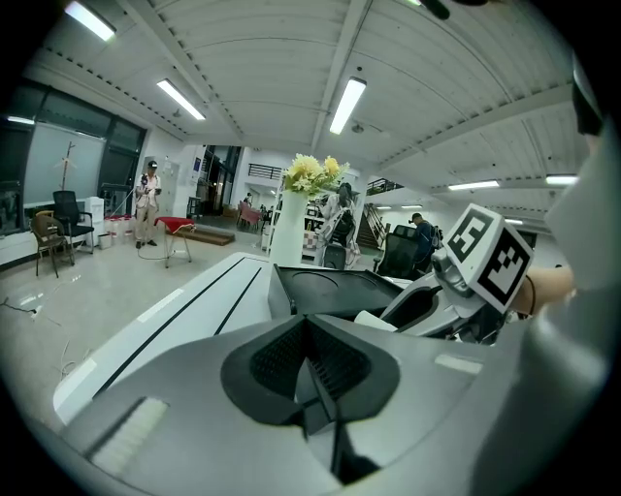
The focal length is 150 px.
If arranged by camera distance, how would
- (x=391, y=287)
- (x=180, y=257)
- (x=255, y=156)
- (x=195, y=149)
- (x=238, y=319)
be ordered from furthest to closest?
(x=255, y=156) → (x=195, y=149) → (x=180, y=257) → (x=391, y=287) → (x=238, y=319)

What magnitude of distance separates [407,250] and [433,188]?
3.824 meters

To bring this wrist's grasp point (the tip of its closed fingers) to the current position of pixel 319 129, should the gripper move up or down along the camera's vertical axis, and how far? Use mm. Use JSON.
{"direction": "up", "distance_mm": 2298}

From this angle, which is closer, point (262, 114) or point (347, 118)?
point (347, 118)

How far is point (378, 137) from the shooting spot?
2379 millimetres

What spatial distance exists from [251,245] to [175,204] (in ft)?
7.959

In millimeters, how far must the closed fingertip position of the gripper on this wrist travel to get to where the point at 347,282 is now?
190

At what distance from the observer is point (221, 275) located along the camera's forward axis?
33.4 centimetres

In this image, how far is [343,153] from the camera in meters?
3.476

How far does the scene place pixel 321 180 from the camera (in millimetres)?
359

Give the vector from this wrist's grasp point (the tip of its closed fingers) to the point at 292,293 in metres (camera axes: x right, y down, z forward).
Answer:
(-0.029, 0.015, 0.093)

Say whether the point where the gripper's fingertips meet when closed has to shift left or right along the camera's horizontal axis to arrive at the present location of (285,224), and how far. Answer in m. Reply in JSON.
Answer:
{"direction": "left", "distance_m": 0.063}

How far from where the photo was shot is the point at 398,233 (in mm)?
1908

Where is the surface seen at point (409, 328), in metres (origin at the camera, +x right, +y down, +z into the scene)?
(0.113, 0.091, 0.128)

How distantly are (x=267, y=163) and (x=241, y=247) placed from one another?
10.204 feet

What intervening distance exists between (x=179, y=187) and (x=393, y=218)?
7.064 metres

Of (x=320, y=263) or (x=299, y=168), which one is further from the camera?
(x=320, y=263)

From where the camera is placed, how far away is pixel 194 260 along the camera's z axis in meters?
2.095

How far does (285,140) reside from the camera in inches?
131.18

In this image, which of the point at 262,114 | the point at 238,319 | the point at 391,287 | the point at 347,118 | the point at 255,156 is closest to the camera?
the point at 238,319

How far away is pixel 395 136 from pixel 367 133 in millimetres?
582

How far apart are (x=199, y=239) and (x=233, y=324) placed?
146.03 inches

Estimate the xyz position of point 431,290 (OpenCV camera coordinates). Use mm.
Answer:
(154, 55, 145)

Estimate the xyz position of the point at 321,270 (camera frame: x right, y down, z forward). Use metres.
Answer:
(0.032, 0.055, 0.316)

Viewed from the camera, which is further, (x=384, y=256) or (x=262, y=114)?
(x=262, y=114)

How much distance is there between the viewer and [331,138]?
2.879 meters

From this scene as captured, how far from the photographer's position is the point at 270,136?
3182 mm
